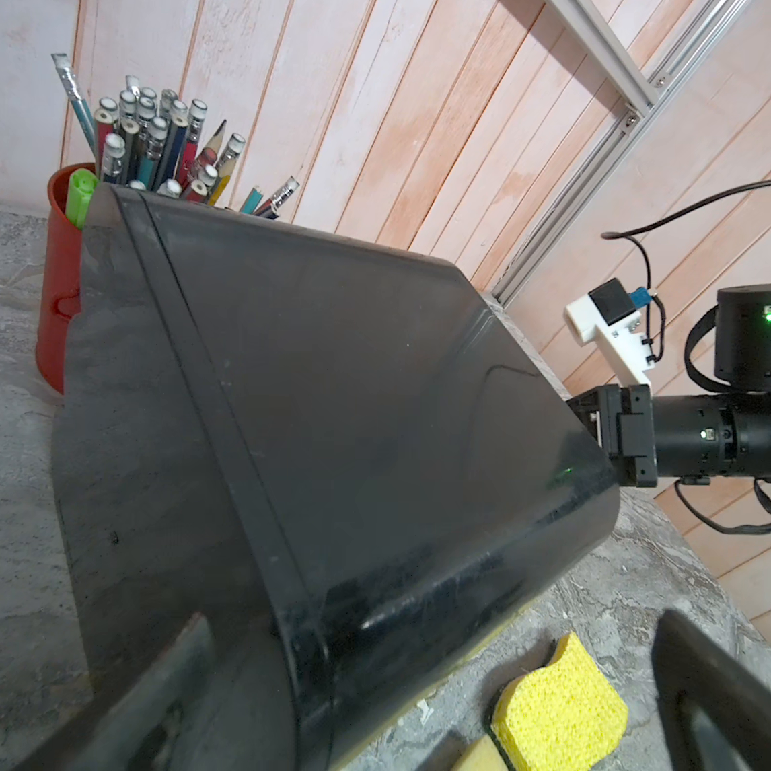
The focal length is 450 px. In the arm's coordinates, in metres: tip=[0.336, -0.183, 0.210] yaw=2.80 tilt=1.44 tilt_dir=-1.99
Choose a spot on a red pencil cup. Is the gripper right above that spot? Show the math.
Red pencil cup: at (58, 278)
Where the gripper would land: (388, 670)
Offset right in the picture: about -0.169 m
Offset up in the picture: about 0.176 m
Picture right, in the arm's axes = (cos(yaw), sin(yaw)) = (cos(2.80), sin(2.80)) = (-0.942, 0.335)
Picture up, in the arm's axes = (-sin(yaw), cos(yaw)) = (-0.335, -0.942)
Move = offset right * picture right + offset up * picture up = -0.169 * (-0.942, 0.335) + 0.176 * (-0.335, -0.942) = (0.100, -0.222) m
Goal = tip + move = (0.336, -0.183) + (0.100, -0.222) = (0.436, -0.405) m
Distance to move = sqrt(0.100^2 + (-0.222)^2) = 0.243 m
Lined up (within 0.02 m)? 0.243 >= 0.02, so no
